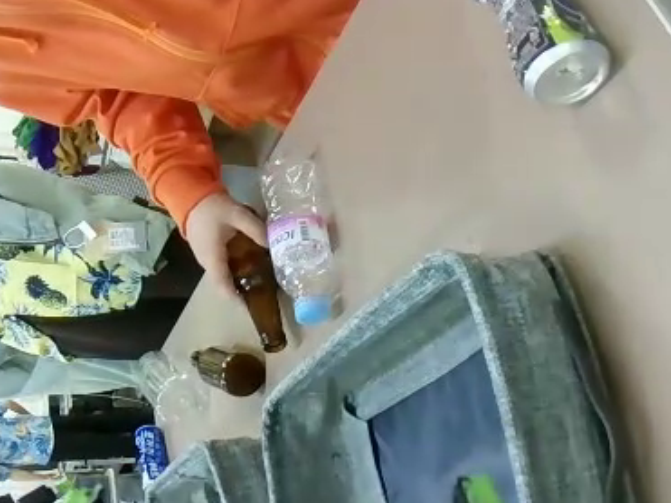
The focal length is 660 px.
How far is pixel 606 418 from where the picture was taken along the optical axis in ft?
0.999

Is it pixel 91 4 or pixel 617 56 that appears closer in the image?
pixel 617 56

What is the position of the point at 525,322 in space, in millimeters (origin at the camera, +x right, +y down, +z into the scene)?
(94, 34, 310)

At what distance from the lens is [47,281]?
123.6cm

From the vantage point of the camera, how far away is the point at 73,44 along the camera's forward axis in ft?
2.054

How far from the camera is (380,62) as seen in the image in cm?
54.6

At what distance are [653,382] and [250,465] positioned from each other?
1.327 ft

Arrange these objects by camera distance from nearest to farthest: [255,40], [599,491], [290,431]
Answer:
[599,491] < [290,431] < [255,40]

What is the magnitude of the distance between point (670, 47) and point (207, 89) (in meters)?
0.524

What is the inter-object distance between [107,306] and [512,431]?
3.770 feet

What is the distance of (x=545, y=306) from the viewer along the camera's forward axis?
0.325 meters

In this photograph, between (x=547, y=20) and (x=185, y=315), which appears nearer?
(x=547, y=20)

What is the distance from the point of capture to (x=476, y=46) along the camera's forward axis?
0.433 m

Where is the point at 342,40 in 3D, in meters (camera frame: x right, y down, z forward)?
(0.010, -0.202, 0.602)

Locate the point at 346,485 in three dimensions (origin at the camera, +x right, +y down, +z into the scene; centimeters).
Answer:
(1.2, 19.7, 52.6)

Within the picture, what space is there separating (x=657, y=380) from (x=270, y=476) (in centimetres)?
32.2

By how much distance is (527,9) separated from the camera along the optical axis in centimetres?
32.8

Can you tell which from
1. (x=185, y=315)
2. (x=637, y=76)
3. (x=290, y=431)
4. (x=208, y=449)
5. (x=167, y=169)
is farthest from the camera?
(x=185, y=315)

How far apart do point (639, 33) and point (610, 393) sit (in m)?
0.192

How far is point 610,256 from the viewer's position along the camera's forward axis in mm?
331

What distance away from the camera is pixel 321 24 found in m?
0.656

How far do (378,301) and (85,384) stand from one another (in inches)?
50.61

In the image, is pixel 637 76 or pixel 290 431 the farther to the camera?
pixel 290 431
